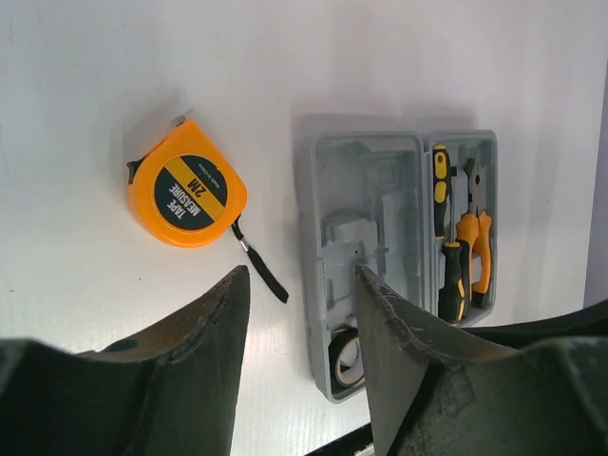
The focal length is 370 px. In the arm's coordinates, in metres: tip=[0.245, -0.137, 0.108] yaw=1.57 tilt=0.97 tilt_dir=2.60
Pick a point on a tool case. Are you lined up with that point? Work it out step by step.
Tool case: pixel (364, 184)
Spot straight below the gripper: (207, 247)
Gap right in the picture ≈ 0.131 m
Gap up in the picture ≈ 0.039 m
Picture right, in the arm's axes = (cos(yaw), sin(yaw)) = (cos(1.57), sin(1.57)) = (0.001, 1.000)
Picture up, in the arm's axes = (-sin(yaw), cos(yaw)) = (-1.000, 0.001)
Move = gap right × picture right + gap up × picture up = 0.131 × (0.001, 1.000) + 0.039 × (-1.000, 0.001) = (-0.039, 0.131) m
Goal = tip + move = (0.245, -0.137) + (-0.039, 0.131) = (0.206, -0.006) m
Distance to move = √((-0.039)² + 0.131²) = 0.137 m
Lined up (within 0.02 m)? 0.137 ≥ 0.02, so no
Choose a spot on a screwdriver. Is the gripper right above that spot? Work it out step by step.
Screwdriver: pixel (442, 180)
Spot straight below the gripper: (207, 247)
Gap right in the picture ≈ 0.206 m
Gap up in the picture ≈ 0.043 m
Picture right, in the arm's axes = (cos(yaw), sin(yaw)) = (cos(1.57), sin(1.57)) = (0.001, 1.000)
Picture up, in the arm's axes = (-sin(yaw), cos(yaw)) = (-1.000, 0.001)
Move = gap right × picture right + gap up × picture up = 0.206 × (0.001, 1.000) + 0.043 × (-1.000, 0.001) = (-0.043, 0.206) m
Goal = tip + move = (0.245, -0.137) + (-0.043, 0.206) = (0.202, 0.069) m
Distance to move = √((-0.043)² + 0.206²) = 0.210 m
Lined up (within 0.02 m)? 0.210 ≥ 0.02, so no
